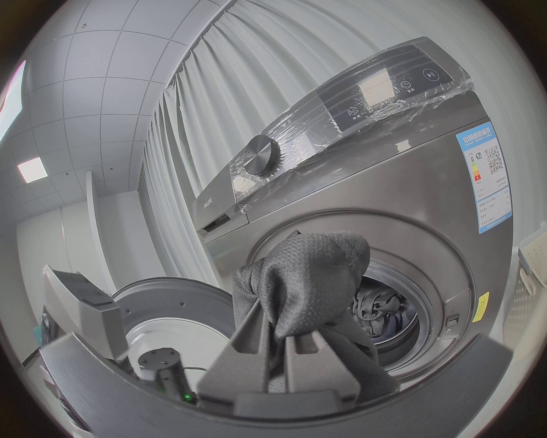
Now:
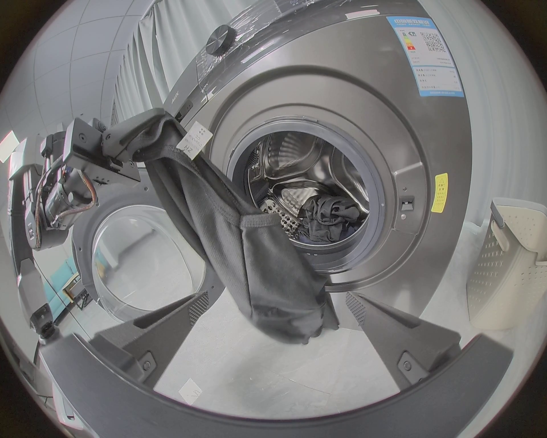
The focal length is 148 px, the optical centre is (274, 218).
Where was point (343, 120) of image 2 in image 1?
[403, 263]
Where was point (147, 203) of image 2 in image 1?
[183, 317]
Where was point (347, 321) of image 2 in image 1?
hidden
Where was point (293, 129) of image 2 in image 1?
hidden
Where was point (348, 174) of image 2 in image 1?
hidden
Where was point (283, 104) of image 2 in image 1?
hidden
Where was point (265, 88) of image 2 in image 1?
[319, 225]
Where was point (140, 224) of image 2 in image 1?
[177, 336]
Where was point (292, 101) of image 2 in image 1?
hidden
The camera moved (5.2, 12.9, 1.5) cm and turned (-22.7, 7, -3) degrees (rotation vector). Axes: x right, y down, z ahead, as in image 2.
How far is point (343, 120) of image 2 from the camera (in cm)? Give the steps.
Match in image 1: (403, 263)
Lens distortion: too large to triangulate
Depth by eye ≈ 16.2 cm
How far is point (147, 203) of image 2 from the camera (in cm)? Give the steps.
Match in image 1: (183, 317)
Lens distortion: too large to triangulate
Depth by eye ≈ 27.1 cm
